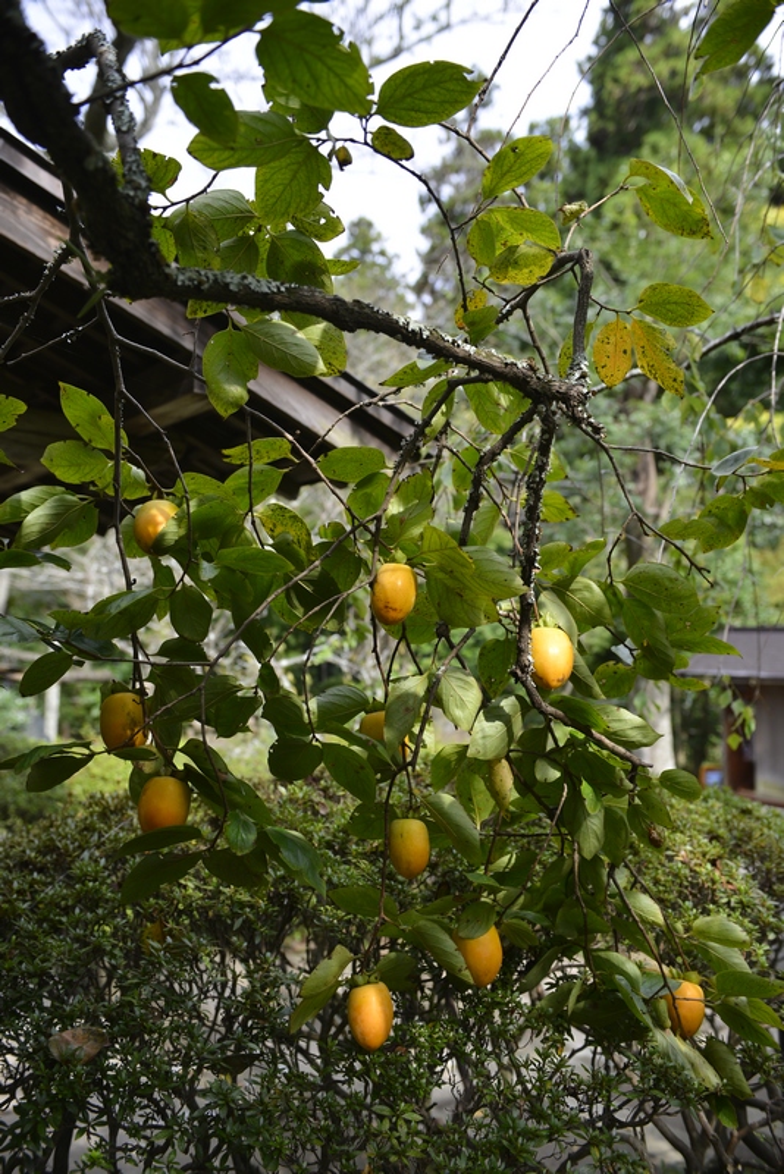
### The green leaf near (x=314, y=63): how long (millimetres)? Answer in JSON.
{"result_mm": 110}

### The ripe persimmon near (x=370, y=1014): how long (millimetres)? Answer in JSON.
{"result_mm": 66}

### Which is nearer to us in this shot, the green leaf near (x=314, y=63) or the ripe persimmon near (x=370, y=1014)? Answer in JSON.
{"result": "green leaf"}

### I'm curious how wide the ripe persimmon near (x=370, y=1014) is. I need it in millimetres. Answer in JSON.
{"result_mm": 43}

